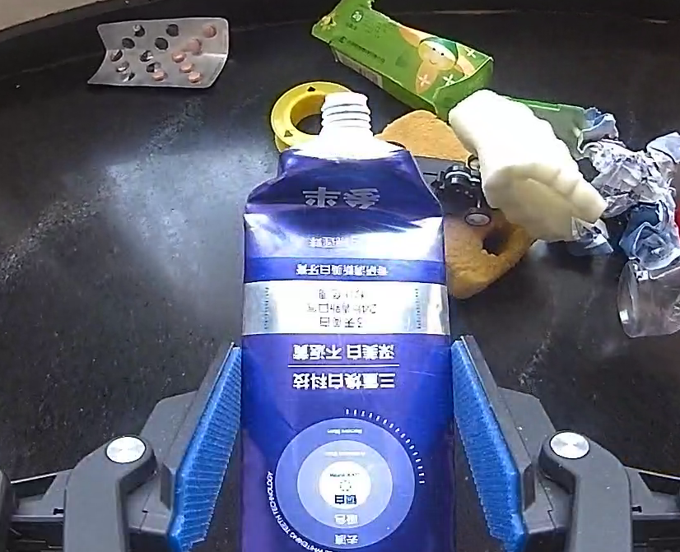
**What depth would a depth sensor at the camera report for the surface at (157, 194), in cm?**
29.6 centimeters

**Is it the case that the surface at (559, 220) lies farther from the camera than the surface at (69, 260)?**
no

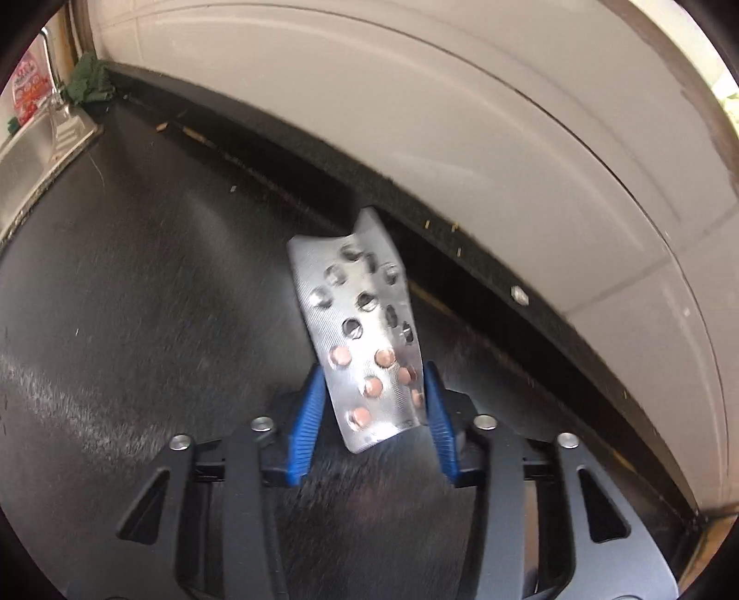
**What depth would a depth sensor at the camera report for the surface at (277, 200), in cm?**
16.3 centimeters

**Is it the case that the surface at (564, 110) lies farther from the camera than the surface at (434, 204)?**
no

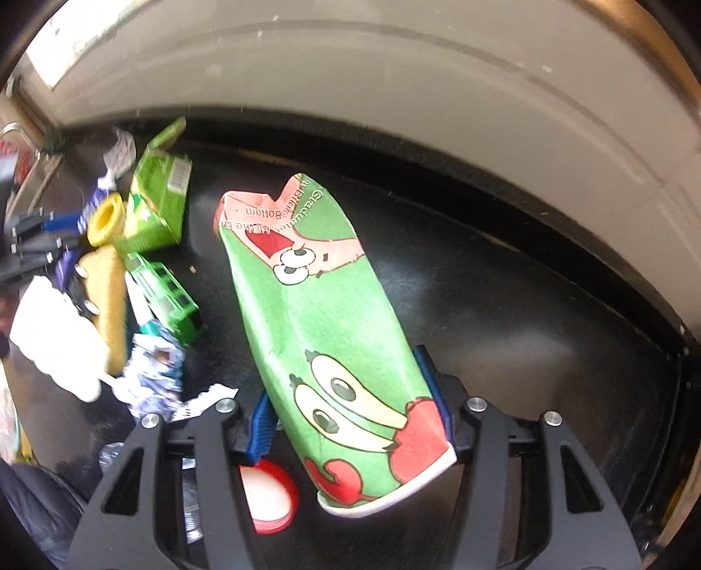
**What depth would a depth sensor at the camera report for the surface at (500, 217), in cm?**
15.0 centimeters

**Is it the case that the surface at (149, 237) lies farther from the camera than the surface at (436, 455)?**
yes

